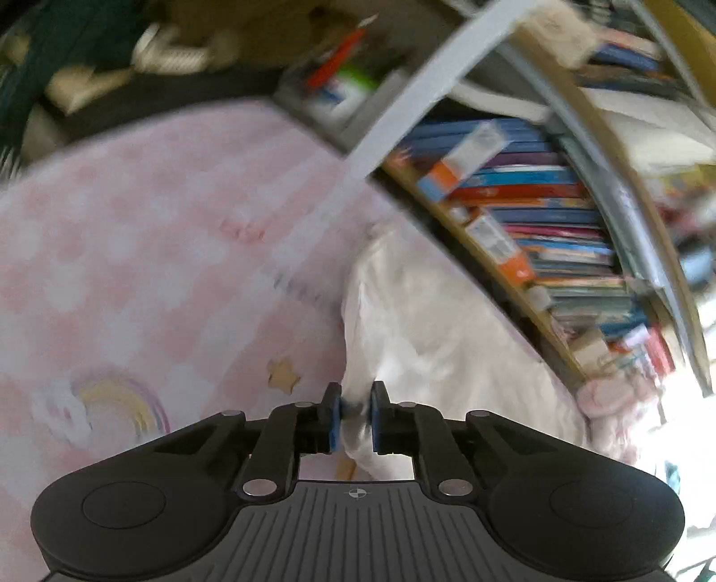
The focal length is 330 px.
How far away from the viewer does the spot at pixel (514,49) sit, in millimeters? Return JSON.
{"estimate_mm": 368}
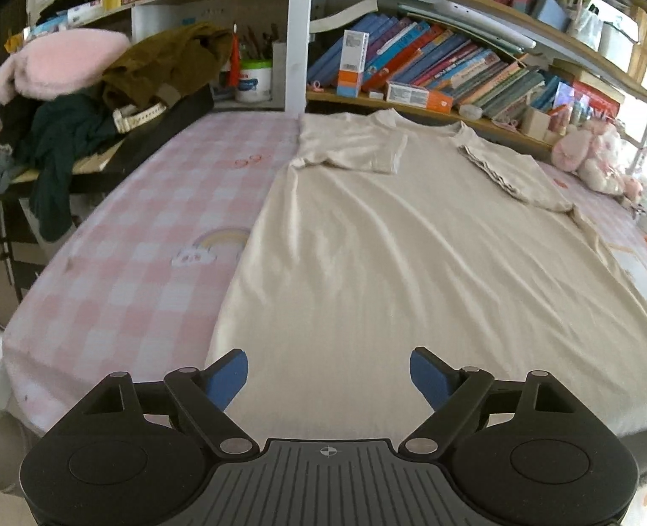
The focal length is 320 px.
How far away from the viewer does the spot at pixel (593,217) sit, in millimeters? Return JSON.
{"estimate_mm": 420}
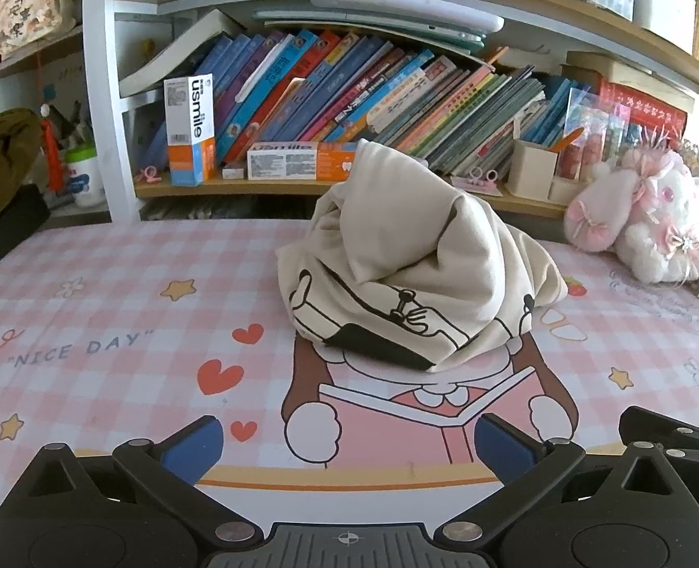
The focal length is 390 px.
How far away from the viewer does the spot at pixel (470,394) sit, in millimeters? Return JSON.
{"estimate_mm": 249}
